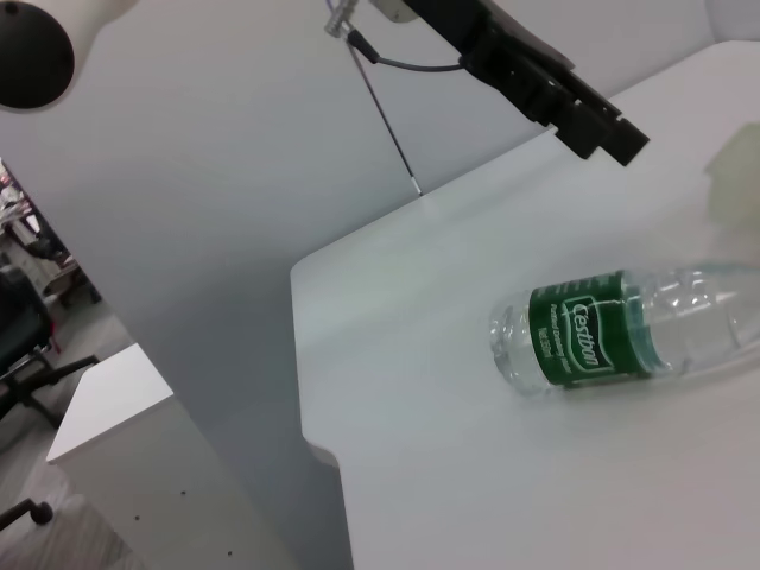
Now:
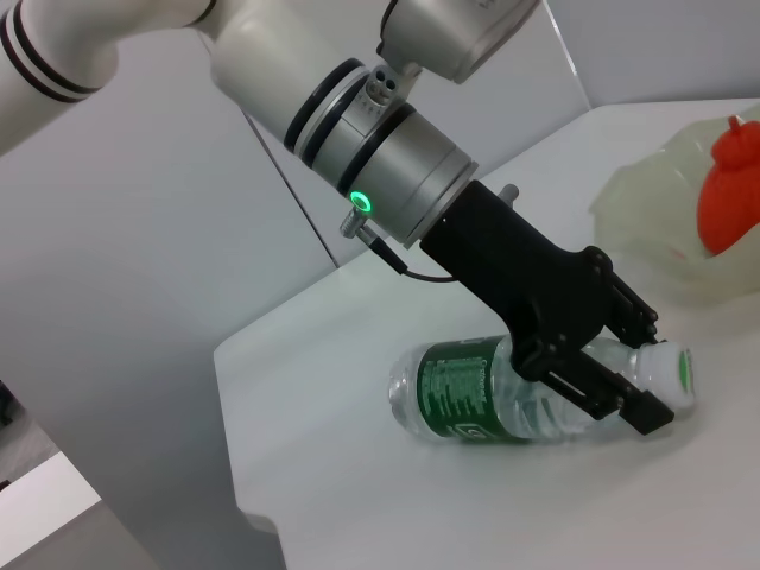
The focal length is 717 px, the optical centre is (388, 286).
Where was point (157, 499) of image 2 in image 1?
[226, 402]
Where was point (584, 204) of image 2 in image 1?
[696, 154]
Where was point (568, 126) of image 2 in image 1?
[686, 59]
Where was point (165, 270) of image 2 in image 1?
[247, 183]
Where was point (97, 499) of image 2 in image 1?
[170, 393]
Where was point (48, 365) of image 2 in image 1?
[131, 266]
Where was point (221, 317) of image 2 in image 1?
[299, 235]
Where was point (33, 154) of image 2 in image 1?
[125, 55]
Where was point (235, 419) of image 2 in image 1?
[305, 343]
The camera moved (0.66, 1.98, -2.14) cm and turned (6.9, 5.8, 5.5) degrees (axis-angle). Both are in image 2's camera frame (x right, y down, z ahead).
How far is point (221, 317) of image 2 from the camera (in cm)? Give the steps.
In image 1: (299, 235)
Lens distortion: small
Corrected for the turn = (299, 235) rotated by (-6.9, -5.8, -5.5) degrees = (224, 334)
Disparity in y = 334 - 317 = 17 px
Pixels from centre = 334 - 286 = 48 px
Depth = (focal length * move down - pixels from centre * move ahead) / disparity = (717 * 1.98 - 48 * (-2.14)) / 17 = (1419.66 - (-102.72)) / 17 = 1522.38 / 17 = 89.6 cm
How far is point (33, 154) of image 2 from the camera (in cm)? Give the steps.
In image 1: (125, 55)
Lens distortion: small
Corrected for the turn = (125, 55) rotated by (-6.9, -5.8, -5.5) degrees = (31, 169)
Disparity in y = 169 - 154 = 15 px
Pixels from centre = 169 - 286 = -117 px
Depth = (focal length * move down - pixels from centre * move ahead) / disparity = (717 * 1.98 - (-117) * (-2.14)) / 15 = (1419.66 - 250.38) / 15 = 1169.28 / 15 = 78.0 cm
